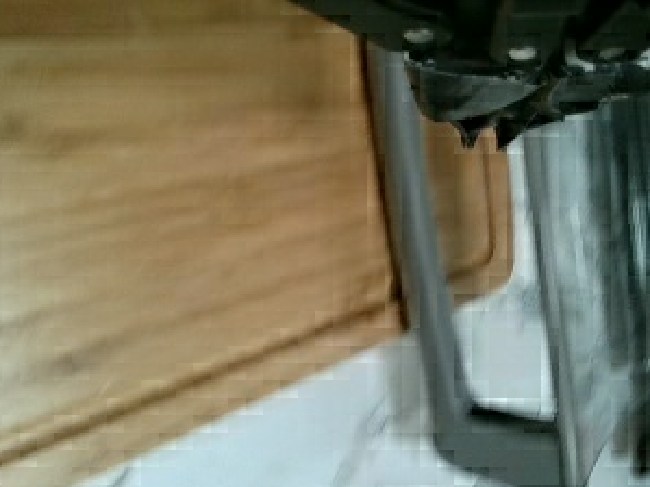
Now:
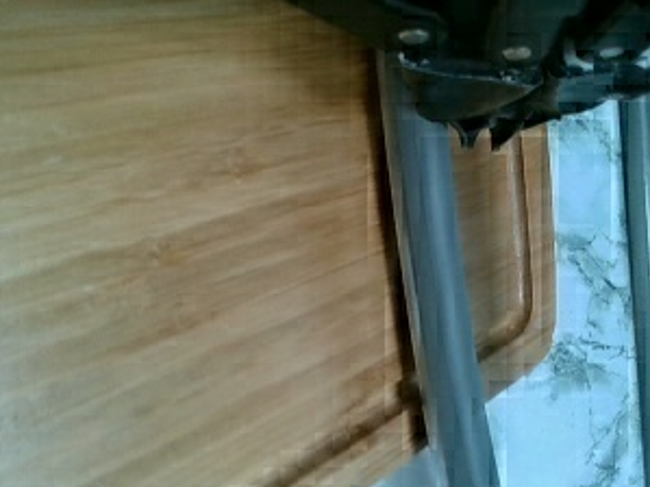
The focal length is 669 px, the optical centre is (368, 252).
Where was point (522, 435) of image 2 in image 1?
[495, 353]
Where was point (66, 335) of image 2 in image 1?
[187, 219]
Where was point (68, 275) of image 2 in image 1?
[190, 184]
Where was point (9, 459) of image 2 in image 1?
[156, 283]
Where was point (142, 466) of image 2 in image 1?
[226, 302]
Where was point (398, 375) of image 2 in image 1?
[391, 279]
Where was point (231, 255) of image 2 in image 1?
[280, 185]
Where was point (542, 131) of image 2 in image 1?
hidden
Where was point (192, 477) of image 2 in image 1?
[254, 316]
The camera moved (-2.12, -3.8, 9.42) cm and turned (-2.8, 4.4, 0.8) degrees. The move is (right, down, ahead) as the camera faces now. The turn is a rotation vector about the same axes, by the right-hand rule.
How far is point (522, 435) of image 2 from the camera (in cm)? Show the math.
Same point in image 1: (495, 353)
Lens distortion: small
Corrected for the turn = (495, 353) rotated by (2.8, -4.4, -0.8) degrees = (443, 317)
Shift in y = 317 - 435 = -118 px
Pixels from centre = 317 - 252 = 65 px
Depth = (focal length × move down - pixels from centre × move ahead) / shift = (669 × (-3.8) - 65 × 9.42) / (-118) = (-2542.2 - 612.3) / (-118) = -3154.5 / (-118) = 26.7 cm
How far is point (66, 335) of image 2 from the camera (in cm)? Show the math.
Same point in image 1: (187, 219)
Lens distortion: small
Corrected for the turn = (187, 219) rotated by (2.8, -4.4, -0.8) degrees = (129, 188)
Shift in y = 188 - 335 = -147 px
Pixels from centre = 188 - 252 = -64 px
Depth = (focal length × move down - pixels from centre × move ahead) / shift = (669 × (-3.8) - (-64) × 9.42) / (-147) = (-2542.2 - (-602.88)) / (-147) = -1939.32 / (-147) = 13.2 cm
